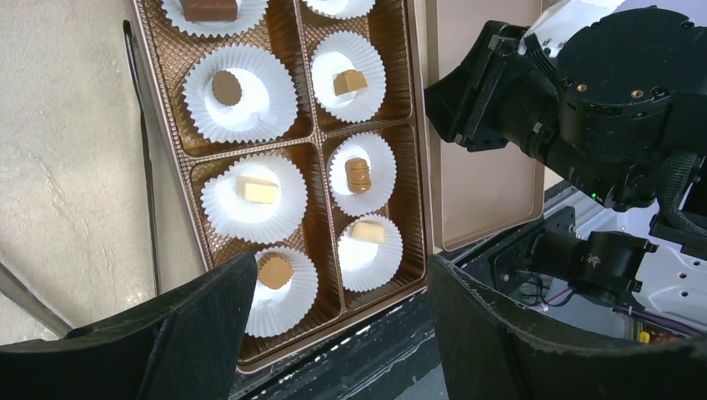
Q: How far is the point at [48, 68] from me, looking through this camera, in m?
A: Roughly 0.221m.
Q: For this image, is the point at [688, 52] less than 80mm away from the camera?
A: No
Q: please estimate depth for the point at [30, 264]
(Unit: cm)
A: Its depth is about 23.2cm.
